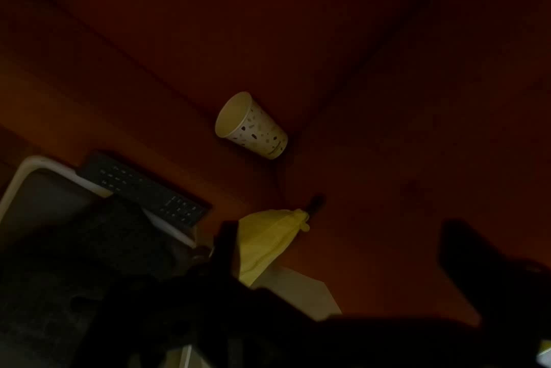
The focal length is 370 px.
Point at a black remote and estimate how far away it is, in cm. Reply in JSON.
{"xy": [102, 170], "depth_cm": 44.5}
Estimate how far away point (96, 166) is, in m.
0.441
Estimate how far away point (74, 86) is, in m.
0.455
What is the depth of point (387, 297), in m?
0.495
